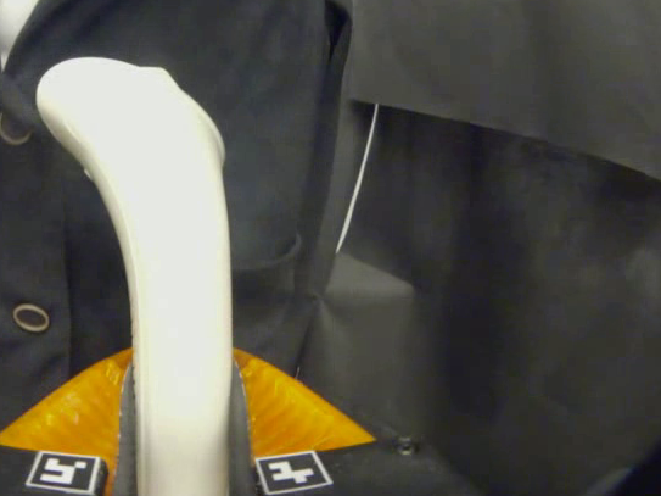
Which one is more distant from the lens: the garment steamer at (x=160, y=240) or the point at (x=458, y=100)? The point at (x=458, y=100).
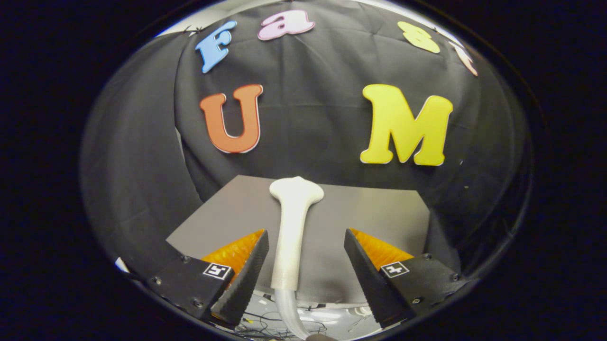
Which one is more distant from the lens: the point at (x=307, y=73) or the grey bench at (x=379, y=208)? The point at (x=307, y=73).
